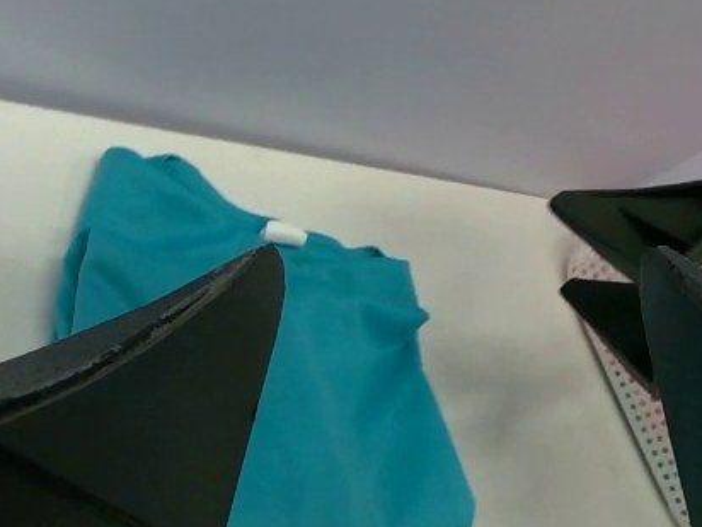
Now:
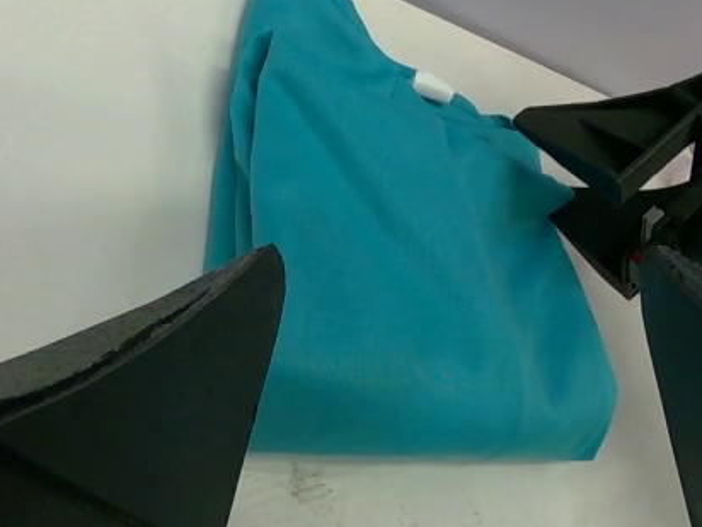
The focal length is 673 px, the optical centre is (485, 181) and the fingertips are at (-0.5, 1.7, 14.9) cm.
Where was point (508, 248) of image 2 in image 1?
[355, 383]
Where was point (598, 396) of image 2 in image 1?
[451, 515]
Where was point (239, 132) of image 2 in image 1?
[61, 323]
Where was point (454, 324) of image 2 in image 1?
[275, 473]
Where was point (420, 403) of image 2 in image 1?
out of view
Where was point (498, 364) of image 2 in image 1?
[325, 505]
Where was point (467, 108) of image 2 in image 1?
[329, 245]
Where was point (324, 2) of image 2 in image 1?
[162, 179]
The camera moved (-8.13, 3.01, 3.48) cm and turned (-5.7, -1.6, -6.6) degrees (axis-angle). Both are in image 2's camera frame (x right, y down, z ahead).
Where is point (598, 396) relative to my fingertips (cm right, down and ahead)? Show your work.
Match in image 1: (451, 515)
Lens distortion: small
Corrected for the turn = (451, 515) rotated by (5.7, 1.6, 6.6) degrees = (438, 430)
Parallax in x = 438 - 598 = -160 px
Pixels from centre = 438 - 485 = -47 px
Depth = (focal length * move right - pixels from centre * move ahead) / parallax = (673 * (-8.13) - (-47) * 3.48) / (-160) = (-5471.49 - (-163.56)) / (-160) = -5307.93 / (-160) = 33.2 cm
Right of the camera = (x - centre x) * depth / focal length = (598 - 485) * 33.2 / 673 = 5.6 cm
Down from the camera = (y - centre y) * depth / focal length = (396 - 181) * 33.2 / 673 = 10.6 cm
From the fingertips = (right, down, depth) - fingertips = (5.6, 10.6, 33.2) - (-0.5, 1.7, 14.9) = (6.1, 8.9, 18.3) cm
Would closing now pinch that exact spot? no
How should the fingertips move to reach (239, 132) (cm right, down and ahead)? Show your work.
Match in image 1: (61, 323)
Lens distortion: small
Corrected for the turn = (61, 323) rotated by (5.7, 1.6, 6.6) degrees = (82, 206)
Parallax in x = 82 - 239 = -157 px
Pixels from centre = 82 - 485 = -403 px
Depth = (focal length * move right - pixels from centre * move ahead) / parallax = (673 * (-8.13) - (-403) * 3.48) / (-157) = (-5471.49 - (-1402.44)) / (-157) = -4069.05 / (-157) = 25.9 cm
Right of the camera = (x - centre x) * depth / focal length = (239 - 485) * 25.9 / 673 = -9.5 cm
Down from the camera = (y - centre y) * depth / focal length = (132 - 181) * 25.9 / 673 = -1.9 cm
From the fingertips = (right, down, depth) - fingertips = (-9.5, -1.9, 25.9) - (-0.5, 1.7, 14.9) = (-9.0, -3.6, 11.0) cm
Would closing now pinch that exact spot? no
